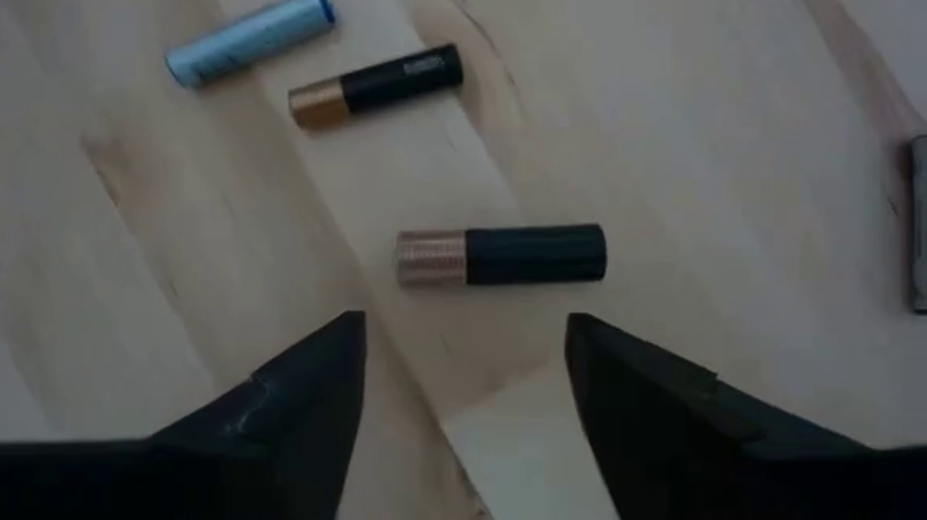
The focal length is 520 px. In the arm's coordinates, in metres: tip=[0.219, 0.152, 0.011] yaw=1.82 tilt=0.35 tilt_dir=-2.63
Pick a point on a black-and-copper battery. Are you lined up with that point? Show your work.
Black-and-copper battery: at (355, 93)
Going straight down, the gripper lands at: (469, 311)
Error right in the image ≈ -0.029 m
Error up in the image ≈ 0.054 m
Image right, in the arm's axes = (cos(yaw), sin(yaw)) = (cos(1.82), sin(1.82)) = (-0.247, 0.969)
Image up, in the arm's axes = (-sin(yaw), cos(yaw)) = (-0.969, -0.247)
Move = error right · image right + error up · image up = -0.029 · (-0.247, 0.969) + 0.054 · (-0.969, -0.247) = (-0.045, -0.041) m
New position = tip + move = (0.219, 0.152) + (-0.045, -0.041) = (0.174, 0.111) m
Distance to move = √((-0.045)² + (-0.041)²) = 0.061 m
Lined up (within 0.02 m)? 0.061 ≥ 0.02, so no
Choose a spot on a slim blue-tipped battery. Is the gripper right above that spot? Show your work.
Slim blue-tipped battery: at (294, 19)
Going straight down, the gripper lands at: (469, 311)
Error right in the image ≈ -0.044 m
Error up in the image ≈ 0.073 m
Image right, in the arm's axes = (cos(yaw), sin(yaw)) = (cos(1.82), sin(1.82)) = (-0.247, 0.969)
Image up, in the arm's axes = (-sin(yaw), cos(yaw)) = (-0.969, -0.247)
Move = error right · image right + error up · image up = -0.044 · (-0.247, 0.969) + 0.073 · (-0.969, -0.247) = (-0.060, -0.061) m
New position = tip + move = (0.219, 0.152) + (-0.060, -0.061) = (0.159, 0.091) m
Distance to move = √((-0.060)² + (-0.061)²) = 0.086 m
Lined up (within 0.02 m)? 0.086 ≥ 0.02, so no
